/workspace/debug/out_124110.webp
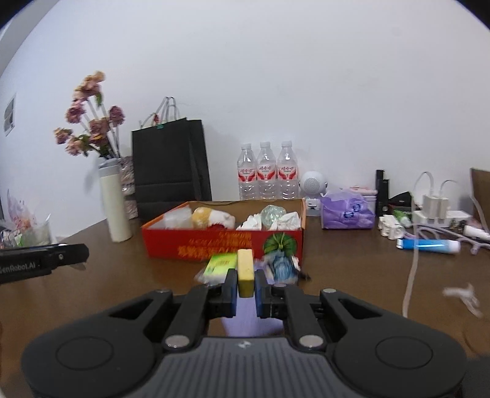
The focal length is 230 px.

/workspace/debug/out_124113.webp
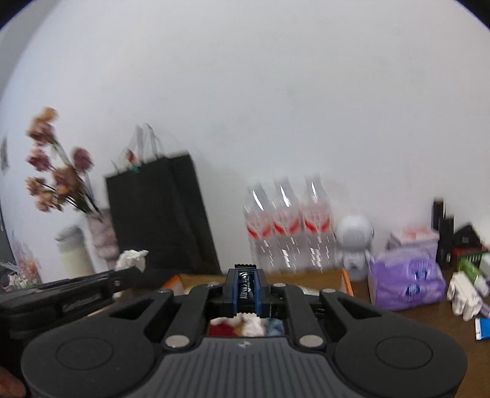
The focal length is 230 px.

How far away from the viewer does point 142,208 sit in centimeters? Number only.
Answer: 50.3
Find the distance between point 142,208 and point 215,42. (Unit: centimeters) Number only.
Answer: 45.6
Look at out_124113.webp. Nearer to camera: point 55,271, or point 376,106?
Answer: point 376,106
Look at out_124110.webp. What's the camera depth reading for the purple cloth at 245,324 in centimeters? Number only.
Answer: 24.6
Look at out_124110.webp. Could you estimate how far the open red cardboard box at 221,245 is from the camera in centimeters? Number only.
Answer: 40.5
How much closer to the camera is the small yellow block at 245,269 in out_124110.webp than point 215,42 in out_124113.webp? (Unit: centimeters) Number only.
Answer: 31.0
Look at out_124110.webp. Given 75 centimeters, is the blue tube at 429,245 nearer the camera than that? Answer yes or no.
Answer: Yes.
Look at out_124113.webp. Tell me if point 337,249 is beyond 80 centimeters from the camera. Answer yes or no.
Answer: No.
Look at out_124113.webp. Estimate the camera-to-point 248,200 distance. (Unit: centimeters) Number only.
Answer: 50.0
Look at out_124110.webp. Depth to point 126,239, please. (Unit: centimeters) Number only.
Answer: 58.0
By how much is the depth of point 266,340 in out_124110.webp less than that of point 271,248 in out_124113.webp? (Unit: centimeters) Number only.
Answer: 44.5
